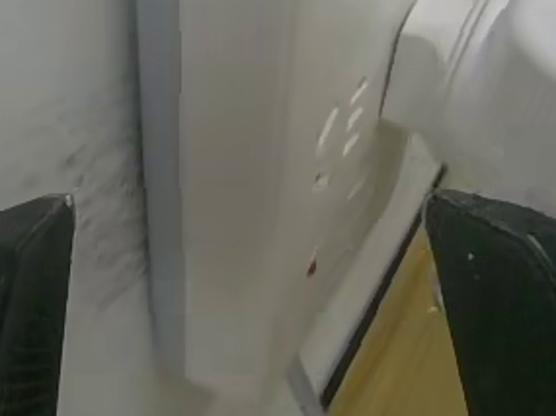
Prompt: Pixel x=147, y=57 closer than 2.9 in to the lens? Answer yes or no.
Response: No

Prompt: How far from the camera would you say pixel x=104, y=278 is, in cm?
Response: 13.5 cm

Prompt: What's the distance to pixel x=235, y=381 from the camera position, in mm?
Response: 164 mm

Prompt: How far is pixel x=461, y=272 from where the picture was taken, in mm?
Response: 94 mm

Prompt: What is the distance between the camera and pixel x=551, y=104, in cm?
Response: 11.7 cm

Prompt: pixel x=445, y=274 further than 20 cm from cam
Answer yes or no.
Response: No

